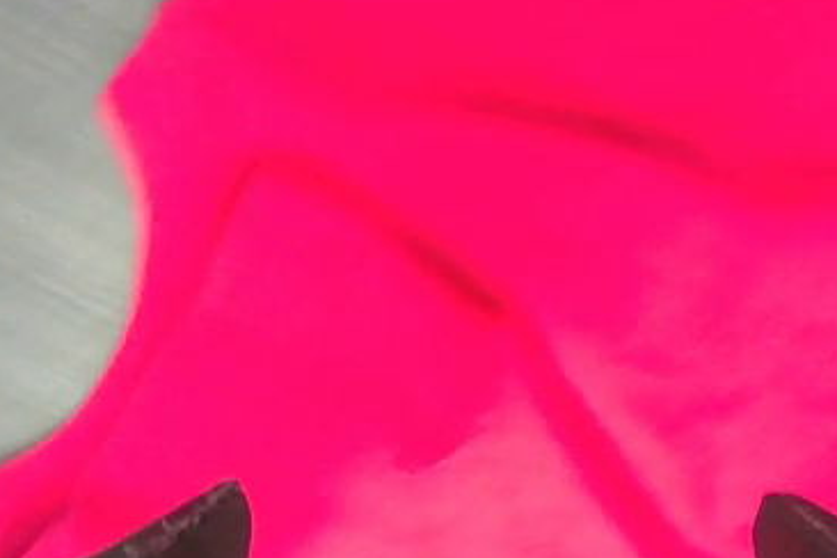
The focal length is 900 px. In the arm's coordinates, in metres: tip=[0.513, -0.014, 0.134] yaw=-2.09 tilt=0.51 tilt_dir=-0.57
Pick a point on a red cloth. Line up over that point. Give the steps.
Red cloth: at (611, 190)
Spot straight below the gripper: (502, 311)
Error right in the picture ≈ 0.030 m
Error up in the picture ≈ 0.033 m
Picture right, in the arm's axes = (cos(yaw), sin(yaw)) = (cos(-2.09), sin(-2.09)) = (-0.496, -0.868)
Picture up, in the arm's axes = (-sin(yaw), cos(yaw)) = (0.868, -0.496)
Move = error right · picture right + error up · picture up = 0.030 · (-0.496, -0.868) + 0.033 · (0.868, -0.496) = (0.014, -0.042) m
Target = tip + move = (0.513, -0.014) + (0.014, -0.042) = (0.527, -0.056) m
Distance to move = √(0.014² + (-0.042)²) = 0.044 m
Lined up before the move (within 0.02 m)? 0.044 ≥ 0.02, so no
